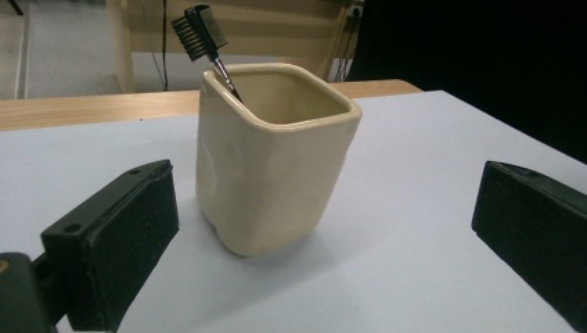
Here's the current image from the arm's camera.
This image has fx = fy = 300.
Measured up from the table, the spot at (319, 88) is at 11 cm.
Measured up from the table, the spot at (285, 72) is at 11 cm.
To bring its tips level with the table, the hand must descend 12 cm.
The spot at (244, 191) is 7 cm above the table.
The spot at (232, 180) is 7 cm above the table.
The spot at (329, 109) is 10 cm above the table.
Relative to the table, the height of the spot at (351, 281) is 0 cm.
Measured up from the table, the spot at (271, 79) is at 10 cm.
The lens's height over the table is 18 cm.
